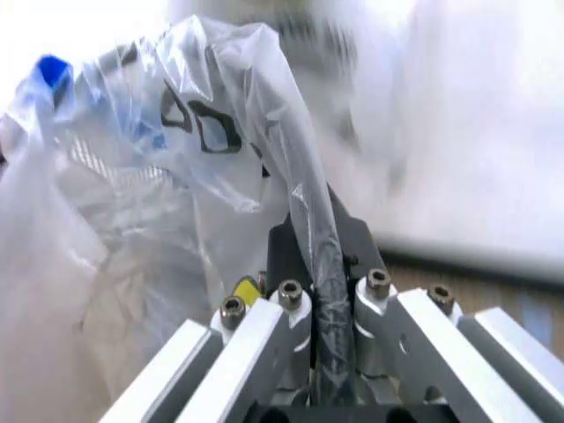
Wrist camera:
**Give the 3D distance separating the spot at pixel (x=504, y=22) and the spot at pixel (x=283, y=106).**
295 millimeters

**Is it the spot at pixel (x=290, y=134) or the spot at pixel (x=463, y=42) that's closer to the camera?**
the spot at pixel (x=290, y=134)

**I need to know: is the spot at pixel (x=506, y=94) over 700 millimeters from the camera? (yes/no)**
no

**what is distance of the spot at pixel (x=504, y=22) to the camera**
278 millimeters

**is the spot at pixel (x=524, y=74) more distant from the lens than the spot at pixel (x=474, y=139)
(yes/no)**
no

